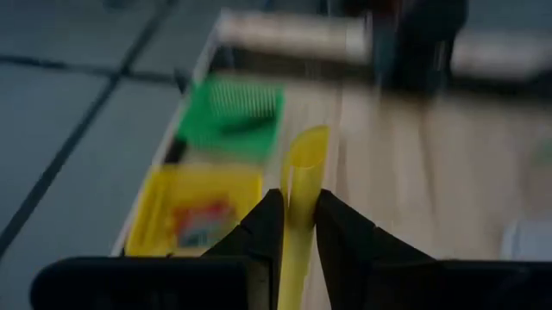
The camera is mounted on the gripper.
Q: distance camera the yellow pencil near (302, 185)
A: ~10.2 cm
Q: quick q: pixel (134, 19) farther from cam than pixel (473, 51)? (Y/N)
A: Y
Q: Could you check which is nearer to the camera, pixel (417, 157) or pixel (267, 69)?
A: pixel (417, 157)
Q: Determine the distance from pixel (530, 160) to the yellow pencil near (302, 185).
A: ~51.1 cm
